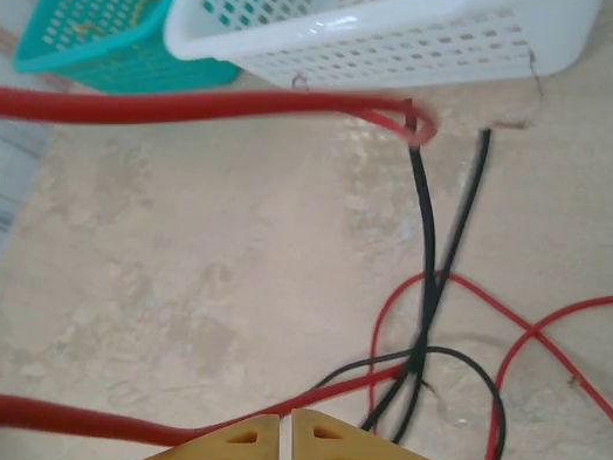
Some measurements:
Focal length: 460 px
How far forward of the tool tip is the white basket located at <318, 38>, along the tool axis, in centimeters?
18.1 cm.
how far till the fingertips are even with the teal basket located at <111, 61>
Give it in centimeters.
About 35.2 cm, forward only.
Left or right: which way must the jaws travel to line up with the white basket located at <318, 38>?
That's right.
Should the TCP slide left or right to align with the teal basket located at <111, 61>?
Left!
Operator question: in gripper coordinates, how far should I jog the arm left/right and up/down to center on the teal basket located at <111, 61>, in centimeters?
To center the teal basket located at <111, 61> on the tool axis, the gripper moves 15.0 cm left and 5.3 cm up.
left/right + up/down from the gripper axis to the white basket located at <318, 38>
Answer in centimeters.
Move the gripper 1.4 cm right and 7.1 cm up.
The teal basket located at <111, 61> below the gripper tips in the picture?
No.
